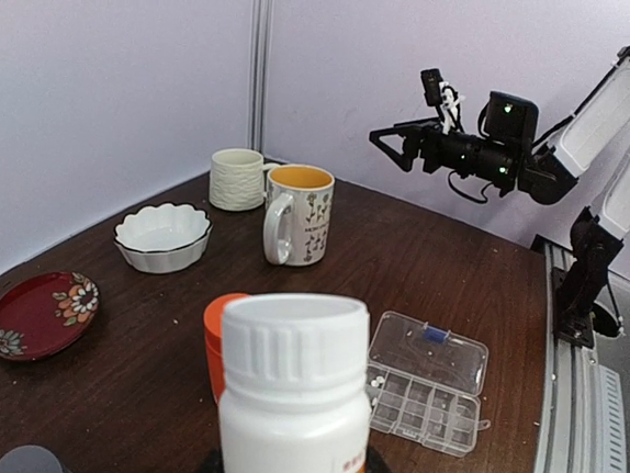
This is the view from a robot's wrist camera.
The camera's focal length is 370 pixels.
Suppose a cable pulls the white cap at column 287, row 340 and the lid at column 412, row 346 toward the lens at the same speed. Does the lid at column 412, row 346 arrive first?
no
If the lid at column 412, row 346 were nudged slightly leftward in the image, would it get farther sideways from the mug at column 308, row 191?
no
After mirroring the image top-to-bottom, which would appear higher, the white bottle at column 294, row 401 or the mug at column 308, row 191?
the white bottle
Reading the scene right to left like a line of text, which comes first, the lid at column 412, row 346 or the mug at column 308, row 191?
the lid
